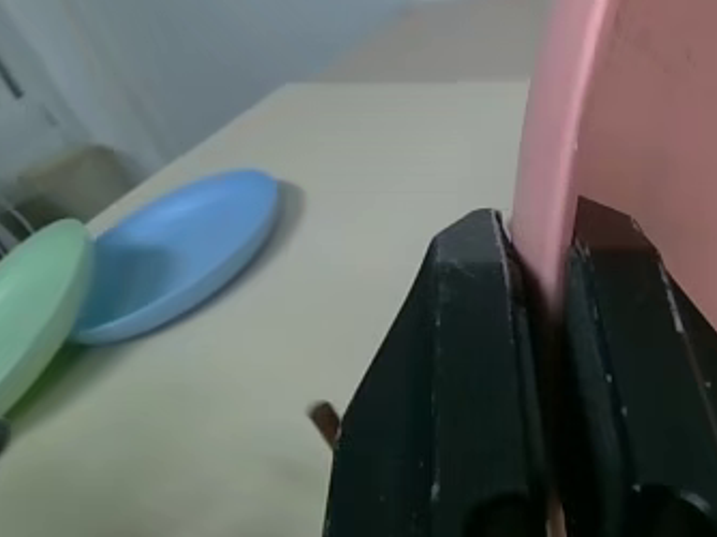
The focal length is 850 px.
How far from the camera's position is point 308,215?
63.0 centimetres

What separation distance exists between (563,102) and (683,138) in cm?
4.2

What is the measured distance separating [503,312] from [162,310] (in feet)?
1.651

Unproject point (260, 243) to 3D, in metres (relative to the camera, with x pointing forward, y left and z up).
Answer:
(0.591, 0.066, 0.018)

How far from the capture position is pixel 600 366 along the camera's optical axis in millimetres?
67

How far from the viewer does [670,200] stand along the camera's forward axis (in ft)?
0.357

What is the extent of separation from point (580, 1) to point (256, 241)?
1.705 feet

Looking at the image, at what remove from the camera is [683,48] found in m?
0.104

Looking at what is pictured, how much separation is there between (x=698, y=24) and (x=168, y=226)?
2.044 feet

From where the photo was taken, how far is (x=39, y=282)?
668 millimetres

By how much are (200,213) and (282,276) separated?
0.487 ft

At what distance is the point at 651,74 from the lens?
0.335 feet

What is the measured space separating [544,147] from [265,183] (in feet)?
1.941

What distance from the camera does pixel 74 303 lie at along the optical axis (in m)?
0.548

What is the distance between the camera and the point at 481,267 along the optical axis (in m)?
0.075

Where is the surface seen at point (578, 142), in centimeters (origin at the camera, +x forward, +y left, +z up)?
(7.5, -2.0, 1.1)

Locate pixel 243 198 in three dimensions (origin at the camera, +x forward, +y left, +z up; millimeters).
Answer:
(669, 88, 55)

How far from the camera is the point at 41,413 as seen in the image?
0.571 meters
